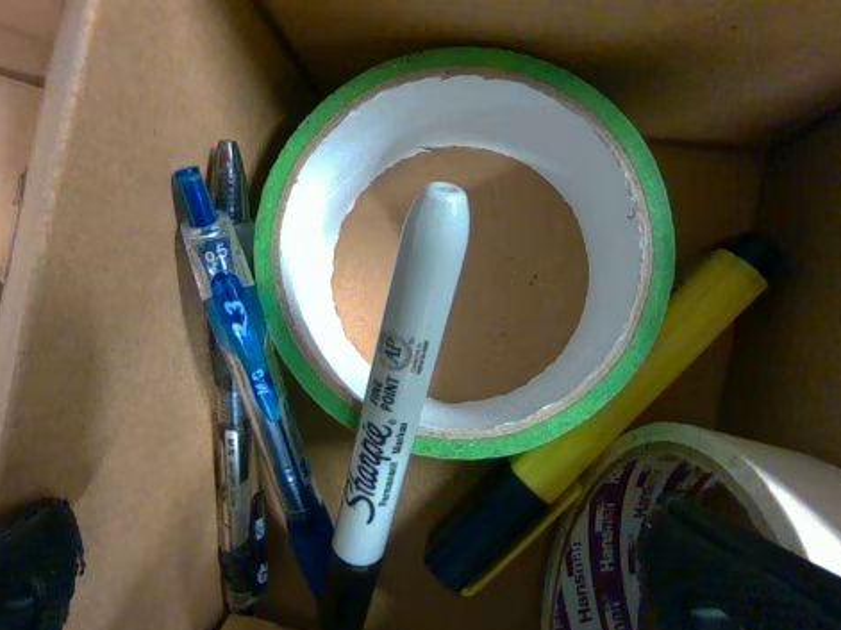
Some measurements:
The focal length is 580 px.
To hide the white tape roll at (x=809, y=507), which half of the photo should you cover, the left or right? right
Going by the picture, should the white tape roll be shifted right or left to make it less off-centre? left
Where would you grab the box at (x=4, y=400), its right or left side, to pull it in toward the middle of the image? right
